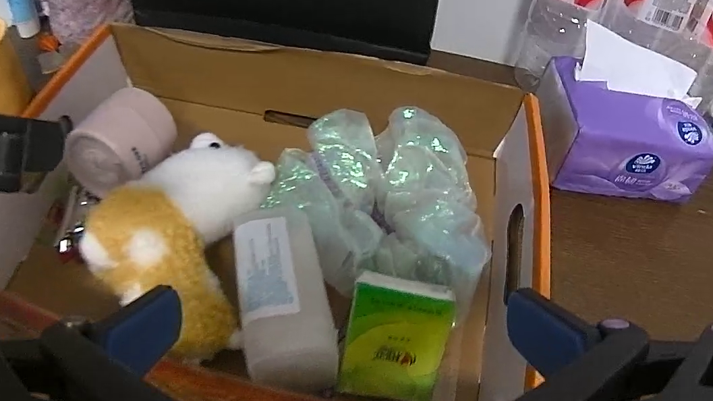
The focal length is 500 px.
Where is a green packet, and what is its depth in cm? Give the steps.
Position in the image: (399, 321)
Opposite edges: (347, 330), (444, 348)
Span in pixels = √((444 − 347)² + (348 − 330)²) = 99 px
Physical span ≈ 4.9 cm
Depth = focal length × physical span / span in pixels = 500 × 4.9 / 99 = 24.7 cm
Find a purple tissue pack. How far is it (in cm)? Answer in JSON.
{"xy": [613, 144], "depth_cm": 32.4}
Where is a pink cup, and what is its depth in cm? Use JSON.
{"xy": [129, 134], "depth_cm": 27.1}
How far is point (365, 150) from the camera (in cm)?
29.3
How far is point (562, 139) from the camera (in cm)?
34.5
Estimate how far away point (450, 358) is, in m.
0.275
